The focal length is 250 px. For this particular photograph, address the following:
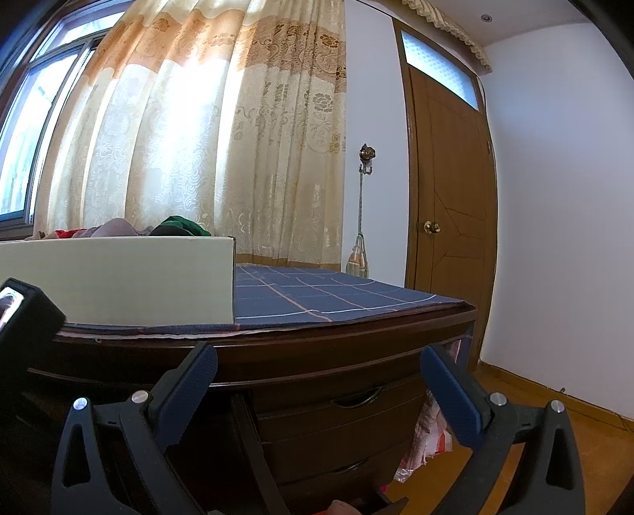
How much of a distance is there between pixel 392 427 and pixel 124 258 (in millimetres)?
460

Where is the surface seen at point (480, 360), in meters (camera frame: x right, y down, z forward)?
(1.230, 0.748, 1.441)

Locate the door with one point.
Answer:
(448, 189)

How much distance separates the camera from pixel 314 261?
853 millimetres

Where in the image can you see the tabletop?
(319, 299)

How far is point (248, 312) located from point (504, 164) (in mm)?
1933

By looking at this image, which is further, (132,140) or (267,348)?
(132,140)

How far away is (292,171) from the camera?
0.757 metres

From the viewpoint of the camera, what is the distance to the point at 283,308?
29.8cm

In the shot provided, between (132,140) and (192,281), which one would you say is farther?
(132,140)

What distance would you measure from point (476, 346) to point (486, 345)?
0.126 meters

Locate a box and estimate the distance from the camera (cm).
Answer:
(113, 277), 17.0 cm

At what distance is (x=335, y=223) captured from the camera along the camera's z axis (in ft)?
2.805

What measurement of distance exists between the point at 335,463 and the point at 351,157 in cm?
94.7

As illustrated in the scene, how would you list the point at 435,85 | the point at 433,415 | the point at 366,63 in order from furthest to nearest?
the point at 435,85
the point at 366,63
the point at 433,415

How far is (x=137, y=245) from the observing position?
178 millimetres

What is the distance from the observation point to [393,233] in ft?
3.313

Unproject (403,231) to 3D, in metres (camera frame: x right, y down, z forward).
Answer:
(0.375, -0.116, 1.031)

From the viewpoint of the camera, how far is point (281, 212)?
0.777 m

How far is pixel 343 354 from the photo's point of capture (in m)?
0.243
